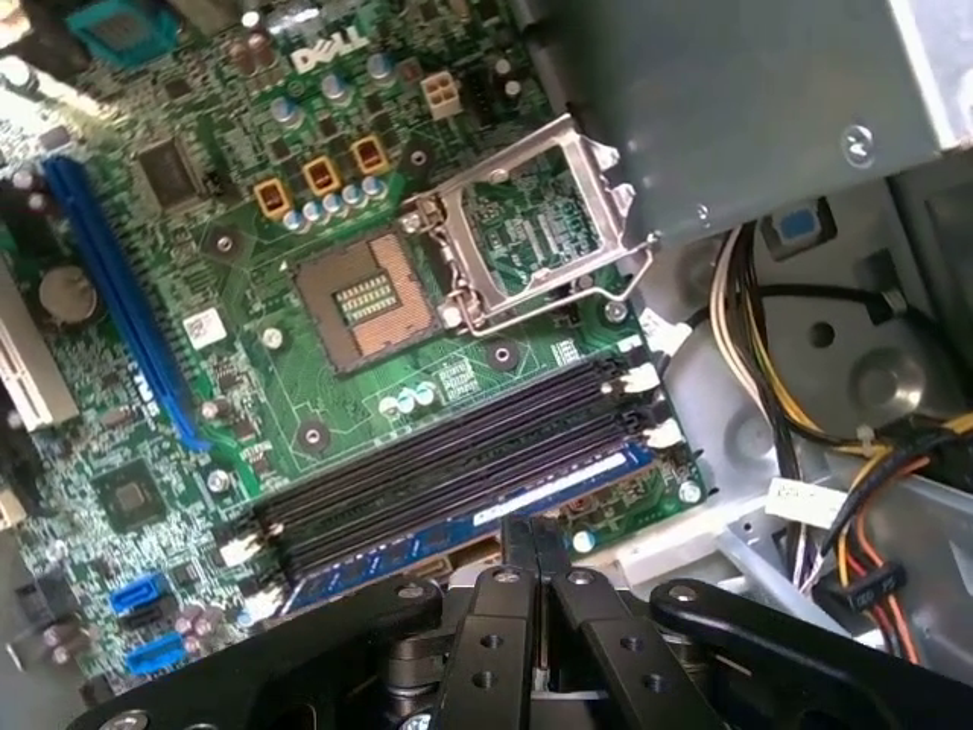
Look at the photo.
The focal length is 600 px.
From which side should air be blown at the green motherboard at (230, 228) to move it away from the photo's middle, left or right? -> Right.
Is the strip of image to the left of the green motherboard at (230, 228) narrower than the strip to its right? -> Yes.
